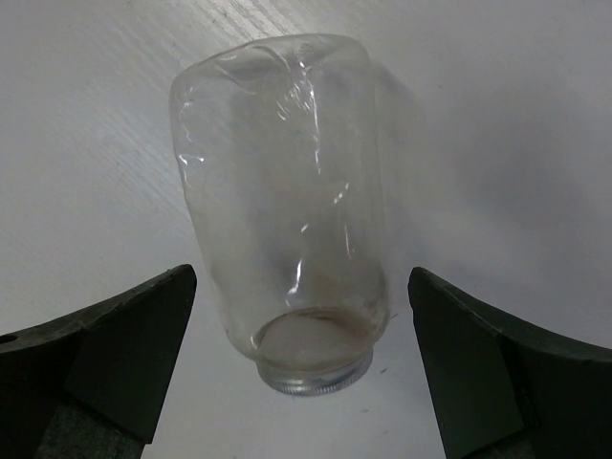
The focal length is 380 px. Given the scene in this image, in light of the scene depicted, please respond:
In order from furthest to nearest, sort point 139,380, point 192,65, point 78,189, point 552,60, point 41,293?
point 41,293
point 78,189
point 192,65
point 552,60
point 139,380

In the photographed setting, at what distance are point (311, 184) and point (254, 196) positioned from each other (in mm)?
28

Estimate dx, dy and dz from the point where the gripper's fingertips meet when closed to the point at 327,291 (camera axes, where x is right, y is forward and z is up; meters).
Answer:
(0.012, 0.037, -0.013)

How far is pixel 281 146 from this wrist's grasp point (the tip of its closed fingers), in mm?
59

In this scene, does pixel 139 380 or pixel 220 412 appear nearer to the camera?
pixel 139 380

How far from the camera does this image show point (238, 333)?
0.208 metres

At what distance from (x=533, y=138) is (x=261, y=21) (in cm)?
12.7

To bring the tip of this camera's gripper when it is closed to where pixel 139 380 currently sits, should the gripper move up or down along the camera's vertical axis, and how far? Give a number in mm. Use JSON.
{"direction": "down", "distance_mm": 24}

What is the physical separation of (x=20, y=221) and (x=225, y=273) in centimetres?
12.7

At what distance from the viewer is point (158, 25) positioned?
0.167 meters

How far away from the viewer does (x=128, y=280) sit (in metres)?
0.215

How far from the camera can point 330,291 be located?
18.6 cm

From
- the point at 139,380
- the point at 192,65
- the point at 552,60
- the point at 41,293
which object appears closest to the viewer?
the point at 139,380

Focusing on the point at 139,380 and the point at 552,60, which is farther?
the point at 552,60

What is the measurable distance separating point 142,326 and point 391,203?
0.118 m

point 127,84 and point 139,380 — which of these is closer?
point 139,380

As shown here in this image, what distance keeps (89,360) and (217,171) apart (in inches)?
4.42

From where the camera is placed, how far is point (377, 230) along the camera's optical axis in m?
0.179

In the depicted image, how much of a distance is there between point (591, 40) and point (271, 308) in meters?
0.180

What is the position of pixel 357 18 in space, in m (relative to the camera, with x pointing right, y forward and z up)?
(0.018, 0.155, 0.087)

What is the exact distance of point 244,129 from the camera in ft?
0.555

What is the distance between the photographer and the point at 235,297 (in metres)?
0.199

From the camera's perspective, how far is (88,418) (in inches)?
3.23

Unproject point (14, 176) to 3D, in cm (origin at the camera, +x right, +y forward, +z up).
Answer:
(-16.5, 20.5, 2.8)

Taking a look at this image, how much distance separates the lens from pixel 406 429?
219mm

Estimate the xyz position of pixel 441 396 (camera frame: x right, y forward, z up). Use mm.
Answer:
(37, 110, -50)

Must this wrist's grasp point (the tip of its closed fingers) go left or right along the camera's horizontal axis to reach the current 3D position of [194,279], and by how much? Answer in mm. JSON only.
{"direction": "left", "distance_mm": 43}
